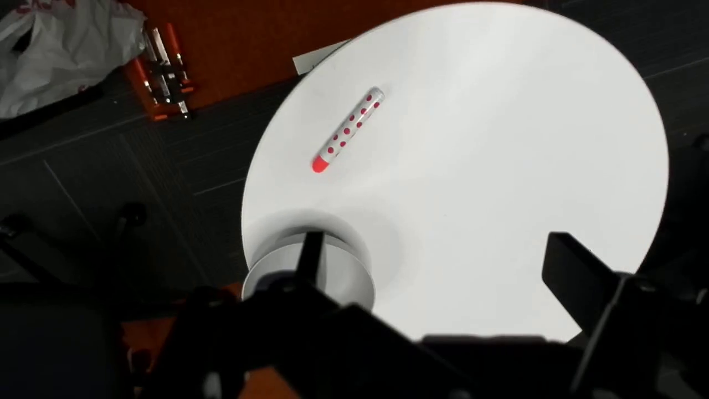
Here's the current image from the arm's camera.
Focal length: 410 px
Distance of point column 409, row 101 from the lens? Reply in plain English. Maybe 49.0 cm.
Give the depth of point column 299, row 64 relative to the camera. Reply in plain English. Somewhere near 113.1 cm.
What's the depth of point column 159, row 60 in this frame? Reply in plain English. Estimated at 107.3 cm.
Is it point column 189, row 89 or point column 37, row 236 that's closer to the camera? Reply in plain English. The nearer one is point column 189, row 89.
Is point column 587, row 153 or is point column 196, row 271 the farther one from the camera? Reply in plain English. Point column 196, row 271 is further.
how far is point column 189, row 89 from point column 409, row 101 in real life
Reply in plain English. Just about 83.4 cm.
